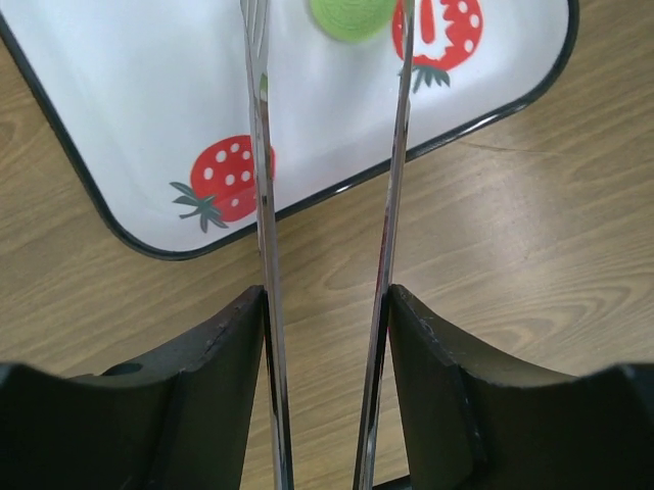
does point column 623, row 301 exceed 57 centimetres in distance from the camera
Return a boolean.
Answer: False
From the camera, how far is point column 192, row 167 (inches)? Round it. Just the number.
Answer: 9
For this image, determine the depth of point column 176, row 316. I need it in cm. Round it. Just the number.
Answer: 25
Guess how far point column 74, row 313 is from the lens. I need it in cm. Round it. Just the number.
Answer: 25
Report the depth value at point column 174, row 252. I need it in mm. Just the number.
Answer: 221
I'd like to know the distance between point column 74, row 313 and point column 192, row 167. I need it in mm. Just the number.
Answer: 123
